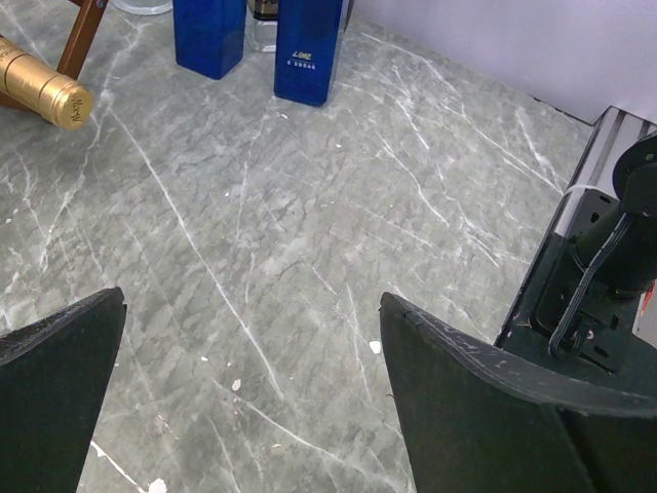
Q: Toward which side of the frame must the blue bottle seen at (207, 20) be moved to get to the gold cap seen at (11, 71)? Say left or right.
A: Left.
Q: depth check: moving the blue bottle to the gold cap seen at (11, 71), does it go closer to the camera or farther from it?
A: Closer.
